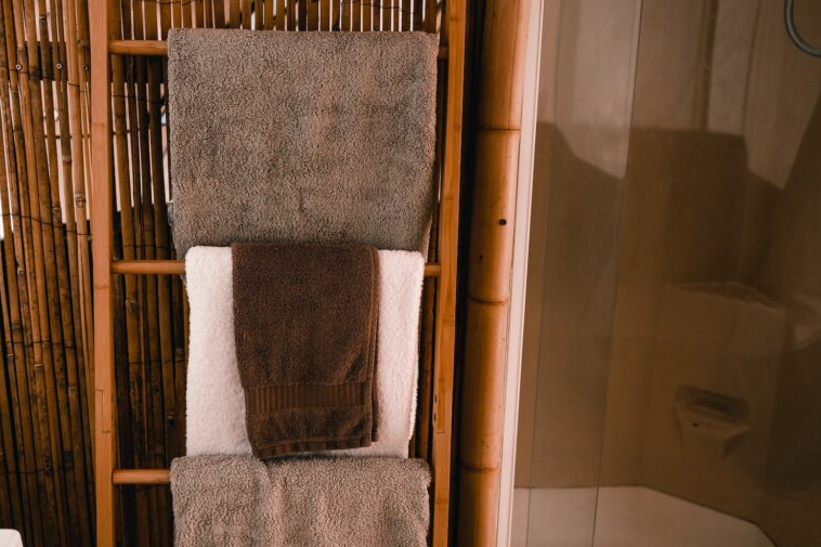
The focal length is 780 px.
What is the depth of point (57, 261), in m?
1.25
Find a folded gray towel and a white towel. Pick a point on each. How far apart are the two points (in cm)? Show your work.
Folded gray towel: pixel (300, 138), depth ~ 109.8 cm
White towel: pixel (224, 375), depth ~ 111.8 cm
Offset across the image ~ 35.3 cm
Depth offset = 111.8 - 109.8 = 2.0 cm
Distance = sqrt(offset across the image**2 + depth offset**2) = sqrt(35.3**2 + 2.0**2) = 35.4 cm
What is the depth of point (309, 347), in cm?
109.0
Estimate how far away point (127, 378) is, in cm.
129.6
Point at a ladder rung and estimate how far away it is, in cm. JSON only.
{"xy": [164, 47], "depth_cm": 108.9}
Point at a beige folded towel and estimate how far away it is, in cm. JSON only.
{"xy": [299, 524], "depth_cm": 112.8}
